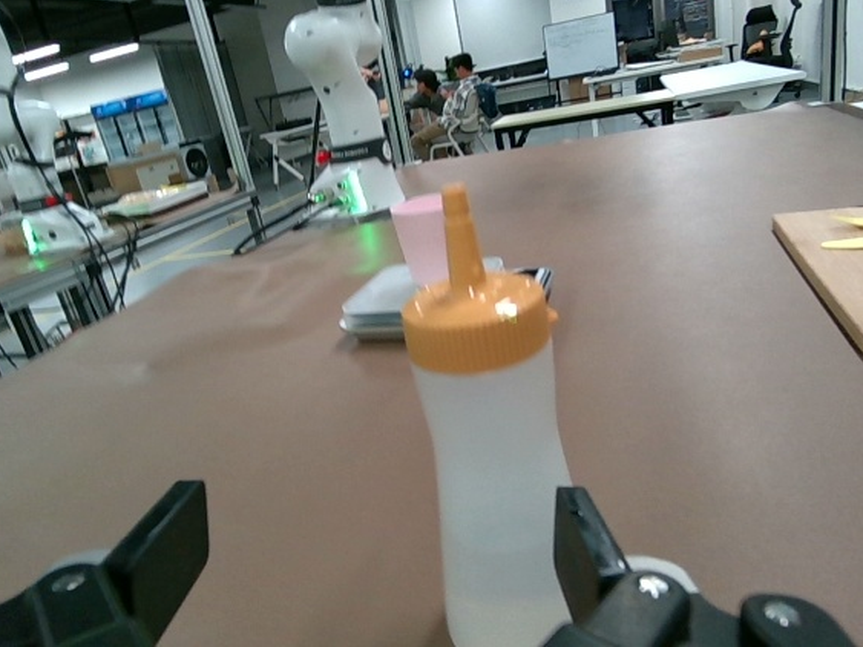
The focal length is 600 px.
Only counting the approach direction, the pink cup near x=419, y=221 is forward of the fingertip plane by 41.8 centimetres.
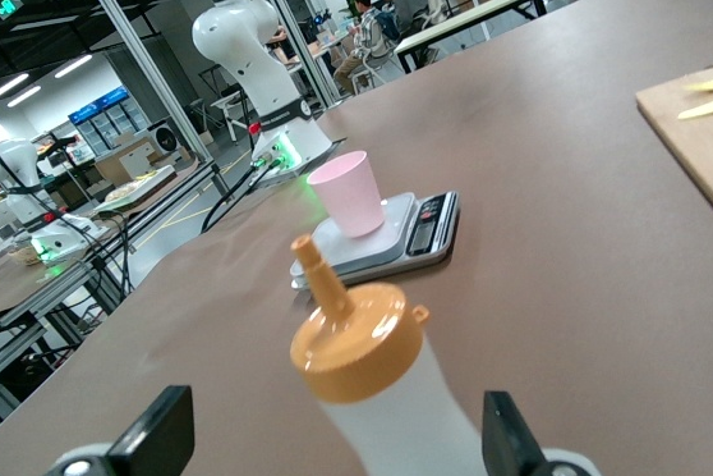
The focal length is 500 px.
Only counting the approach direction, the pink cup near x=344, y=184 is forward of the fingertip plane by 39.6 centimetres.
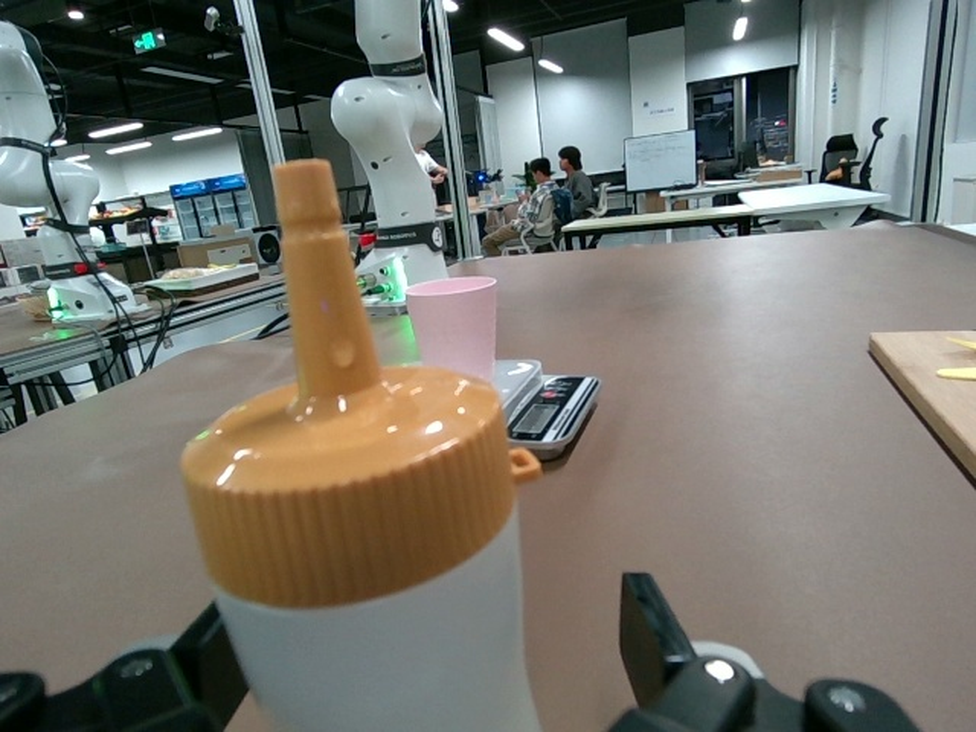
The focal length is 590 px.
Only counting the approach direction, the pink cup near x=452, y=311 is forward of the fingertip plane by 30.0 centimetres.
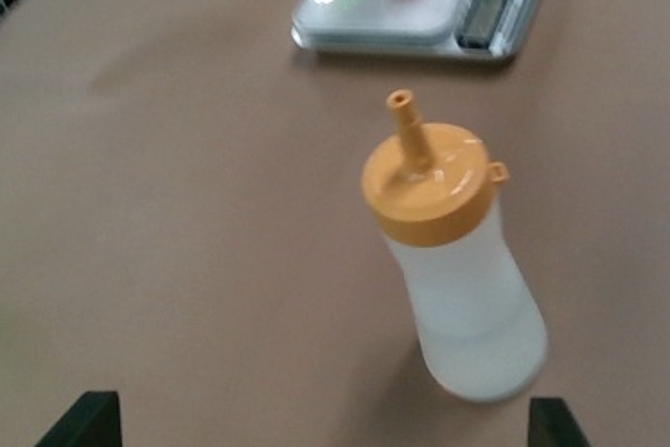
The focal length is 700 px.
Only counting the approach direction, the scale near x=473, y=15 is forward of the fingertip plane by 41.9 centimetres.
